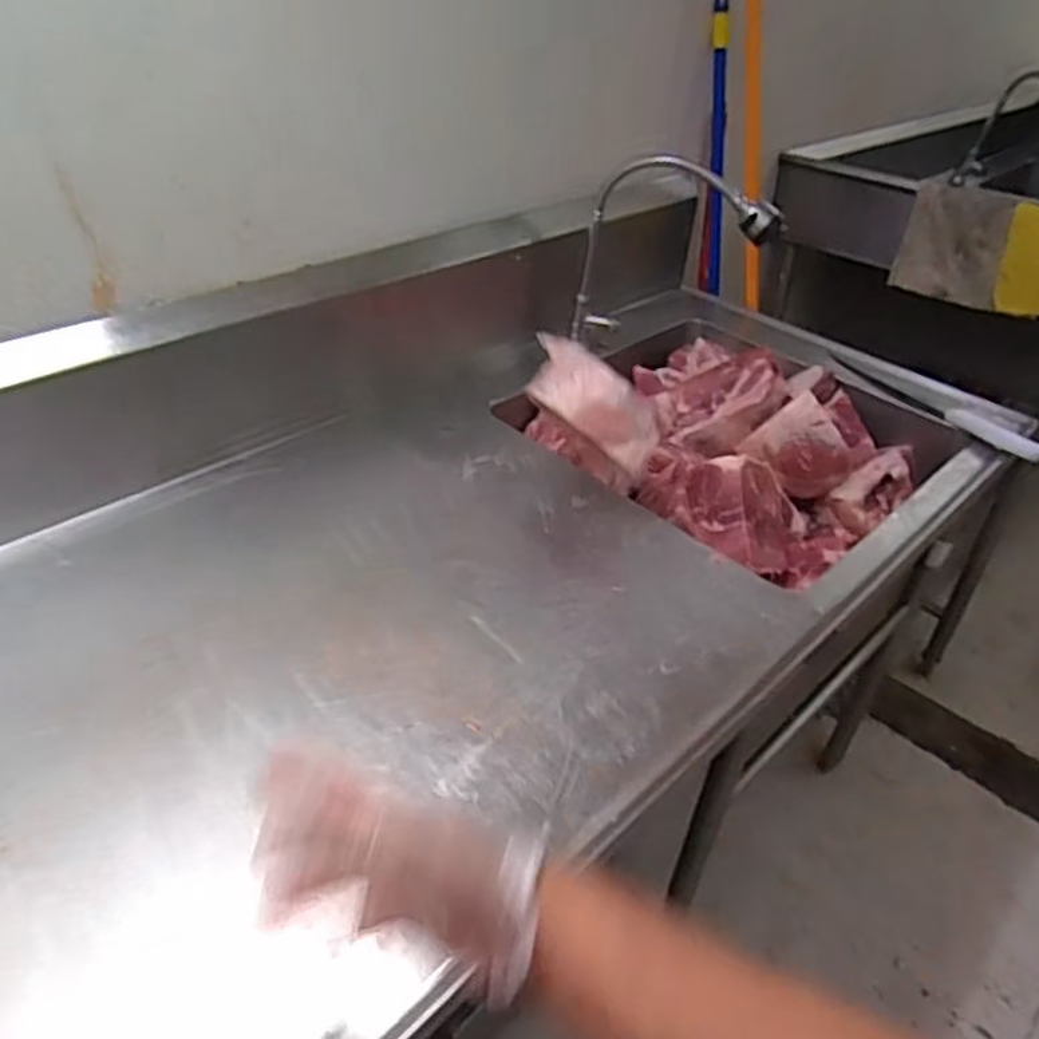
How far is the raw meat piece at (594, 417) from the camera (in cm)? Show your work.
Endpoints: (537, 337), (659, 440)
Actual span ≈ 17.9 cm
Span in the image = √((659 − 537)² + (440 − 337)²) = 160 px
Focal length ≈ 810 px
Depth = focal length × actual span ÷ span in the image = 810 × 17.9 ÷ 160 = 90.6 cm
